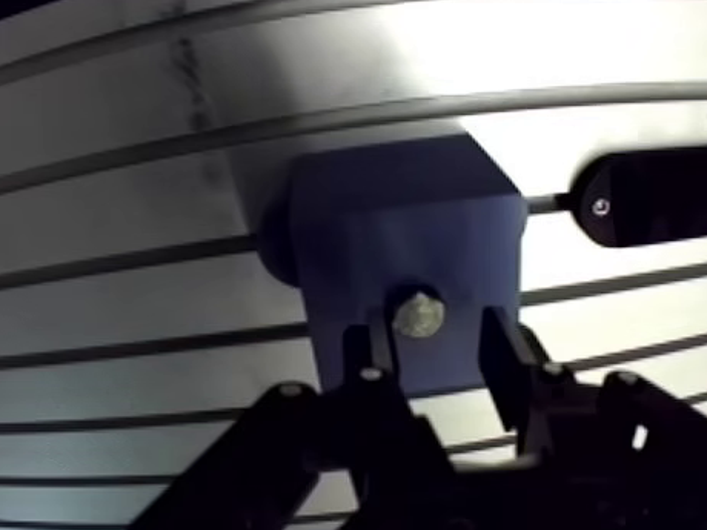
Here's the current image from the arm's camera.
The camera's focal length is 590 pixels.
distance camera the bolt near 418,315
Roughly 19.5 centimetres.
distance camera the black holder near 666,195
Roughly 23.0 centimetres.
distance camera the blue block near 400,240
Roughly 18.6 centimetres.
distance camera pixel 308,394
Roughly 13.0 centimetres.
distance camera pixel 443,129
Roughly 24.1 centimetres.
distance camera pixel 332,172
Roughly 21.8 centimetres.
